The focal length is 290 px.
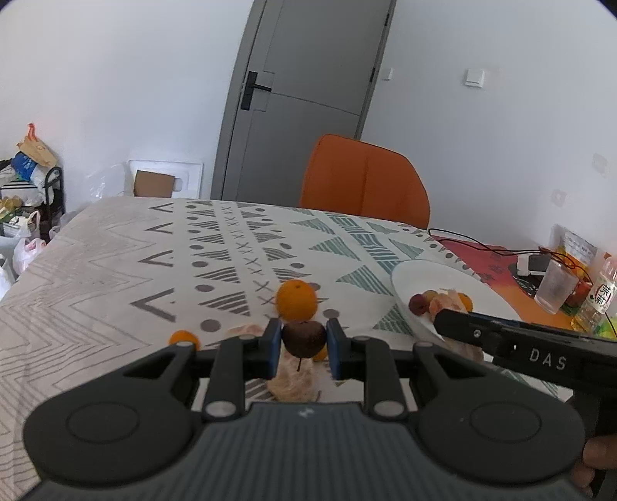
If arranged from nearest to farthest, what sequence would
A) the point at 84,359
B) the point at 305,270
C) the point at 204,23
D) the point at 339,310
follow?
the point at 84,359 < the point at 339,310 < the point at 305,270 < the point at 204,23

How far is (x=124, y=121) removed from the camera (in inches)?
49.94

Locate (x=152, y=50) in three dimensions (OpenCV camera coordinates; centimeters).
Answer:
(-87.1, -117.6, 113.5)

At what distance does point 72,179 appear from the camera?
1268 mm

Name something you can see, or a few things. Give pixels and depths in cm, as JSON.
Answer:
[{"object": "dark brown fruit", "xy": [304, 338], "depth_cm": 13.1}]

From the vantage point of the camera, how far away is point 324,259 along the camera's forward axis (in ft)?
1.285

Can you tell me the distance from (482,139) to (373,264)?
907 millimetres

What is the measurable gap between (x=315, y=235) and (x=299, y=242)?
4.3 cm

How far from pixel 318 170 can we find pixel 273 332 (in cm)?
70.2

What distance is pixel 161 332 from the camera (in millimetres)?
209

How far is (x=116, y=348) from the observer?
0.178 m

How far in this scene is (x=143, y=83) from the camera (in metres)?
1.214

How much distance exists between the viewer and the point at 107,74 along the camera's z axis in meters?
1.099

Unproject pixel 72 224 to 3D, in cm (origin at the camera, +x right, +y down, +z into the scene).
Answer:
(-33.7, -4.8, 31.0)

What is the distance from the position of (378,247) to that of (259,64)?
1466 mm

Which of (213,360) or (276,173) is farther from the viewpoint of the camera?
(276,173)

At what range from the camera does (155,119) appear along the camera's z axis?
52.57 inches

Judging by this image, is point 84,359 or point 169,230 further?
point 169,230
